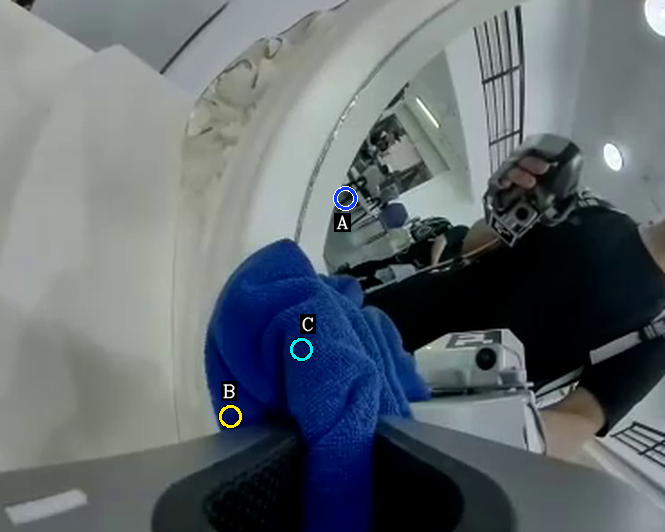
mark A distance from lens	359.8 centimetres
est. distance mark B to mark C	3.6 centimetres
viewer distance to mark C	7.3 centimetres
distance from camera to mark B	7.9 centimetres
